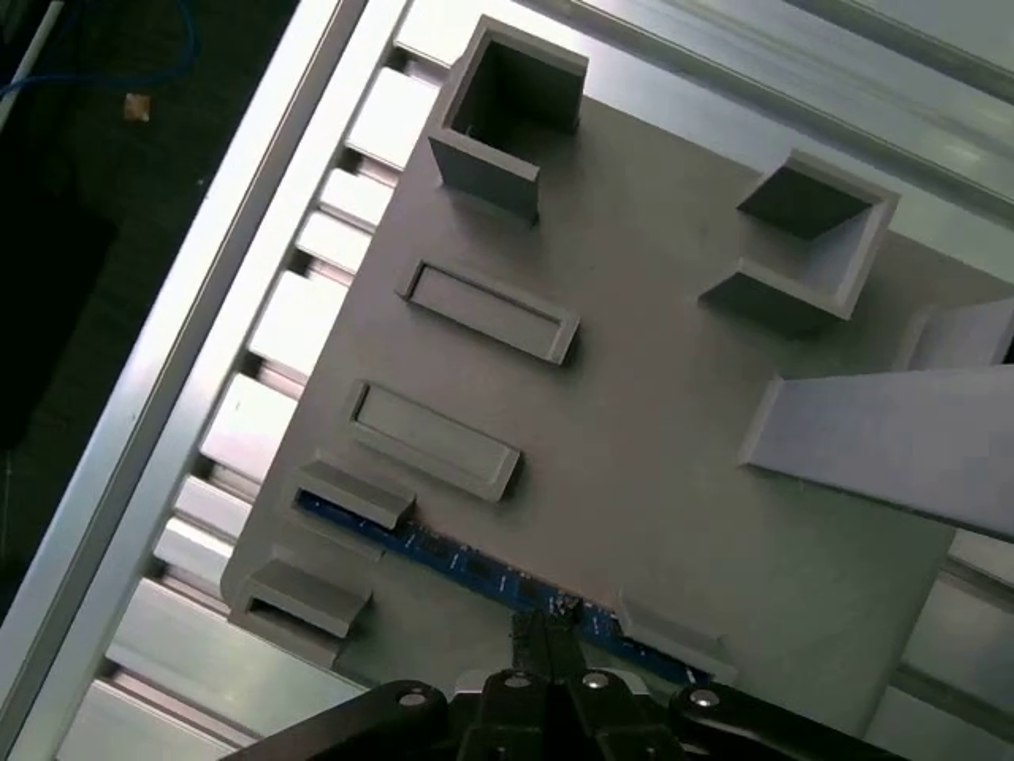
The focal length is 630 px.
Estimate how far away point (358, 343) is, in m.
0.211
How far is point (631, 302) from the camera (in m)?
0.209
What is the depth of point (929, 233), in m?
0.213
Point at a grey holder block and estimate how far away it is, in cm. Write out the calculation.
Location: (491, 308)
Opposite edges: (412, 272), (570, 341)
Apparent size = sqrt((570 - 412)^2 + (341 - 272)^2) = 172 px
Physical size ≈ 5.5 cm
Distance from the camera = focal length * physical size / apparent size = 630 * 5.5 / 172 = 20.1 cm
